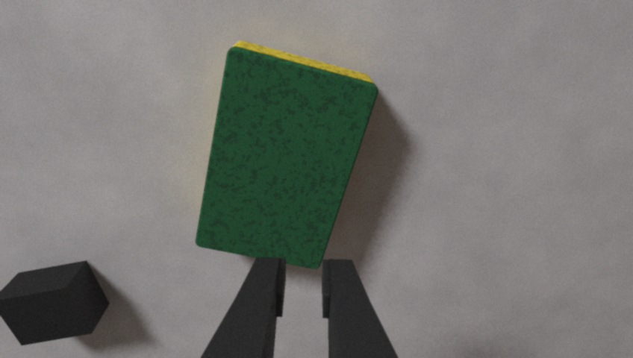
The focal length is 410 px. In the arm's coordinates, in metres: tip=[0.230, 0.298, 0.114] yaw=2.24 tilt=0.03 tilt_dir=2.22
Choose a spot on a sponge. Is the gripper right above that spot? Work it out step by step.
Sponge: pixel (281, 154)
Going straight down, the gripper lands at: (302, 165)
Offset right in the picture ≈ -0.010 m
Offset up in the picture ≈ 0.005 m
Picture right, in the arm's axes = (cos(yaw), sin(yaw)) = (cos(2.24), sin(2.24)) = (-0.620, 0.784)
Picture up, in the arm's axes = (-sin(yaw), cos(yaw)) = (-0.784, -0.620)
Move = offset right · picture right + offset up · picture up = -0.010 · (-0.620, 0.784) + 0.005 · (-0.784, -0.620) = (0.002, -0.011) m
Target = tip + move = (0.230, 0.298) + (0.002, -0.011) = (0.232, 0.287) m
Distance to move = √(0.002² + (-0.011)²) = 0.011 m
Lined up (within 0.02 m)? 0.011 < 0.02, so yes
